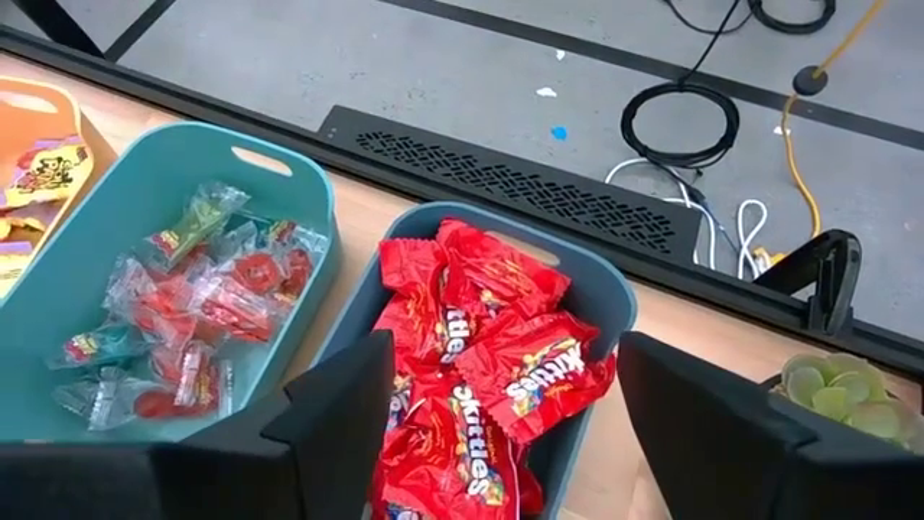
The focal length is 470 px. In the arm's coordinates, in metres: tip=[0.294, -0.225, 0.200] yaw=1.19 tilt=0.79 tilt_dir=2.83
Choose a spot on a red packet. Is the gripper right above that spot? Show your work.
Red packet: pixel (530, 374)
Going straight down, the gripper lands at: (504, 414)
Offset right in the picture ~ 0.014 m
Offset up in the picture ~ 0.020 m
Picture right, in the arm's axes = (cos(yaw), sin(yaw)) = (cos(1.19), sin(1.19)) = (0.372, 0.928)
Picture up, in the arm's axes = (-sin(yaw), cos(yaw)) = (-0.928, 0.372)
Move = offset right * picture right + offset up * picture up = 0.014 * (0.372, 0.928) + 0.020 * (-0.928, 0.372) = (-0.013, 0.020) m
Goal = tip + move = (0.294, -0.225) + (-0.013, 0.020) = (0.281, -0.205) m
Distance to move = sqrt((-0.013)**2 + 0.020**2) = 0.024 m
Lined up (within 0.02 m)? 0.024 >= 0.02, so no
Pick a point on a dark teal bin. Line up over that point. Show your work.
Dark teal bin: pixel (598, 301)
Going straight down, the gripper lands at: (504, 414)
Offset right in the picture ~ 0.054 m
Offset up in the picture ~ 0.061 m
Picture right, in the arm's axes = (cos(yaw), sin(yaw)) = (cos(1.19), sin(1.19)) = (0.372, 0.928)
Picture up, in the arm's axes = (-sin(yaw), cos(yaw)) = (-0.928, 0.372)
Move = offset right * picture right + offset up * picture up = 0.054 * (0.372, 0.928) + 0.061 * (-0.928, 0.372) = (-0.037, 0.073) m
Goal = tip + move = (0.294, -0.225) + (-0.037, 0.073) = (0.257, -0.152) m
Distance to move = sqrt((-0.037)**2 + 0.073**2) = 0.082 m
Lined up already (within 0.02 m)? 0.082 >= 0.02, so no
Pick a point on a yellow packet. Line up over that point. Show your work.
Yellow packet: pixel (52, 168)
Going straight down, the gripper lands at: (504, 414)
Offset right in the picture ~ -0.336 m
Offset up in the picture ~ 0.182 m
Picture right, in the arm's axes = (cos(yaw), sin(yaw)) = (cos(1.19), sin(1.19)) = (0.372, 0.928)
Picture up, in the arm's axes = (-sin(yaw), cos(yaw)) = (-0.928, 0.372)
Move = offset right * picture right + offset up * picture up = -0.336 * (0.372, 0.928) + 0.182 * (-0.928, 0.372) = (-0.294, -0.244) m
Goal = tip + move = (0.294, -0.225) + (-0.294, -0.244) = (0.000, -0.469) m
Distance to move = sqrt((-0.294)**2 + (-0.244)**2) = 0.382 m
Lined up already (within 0.02 m)? 0.382 >= 0.02, so no
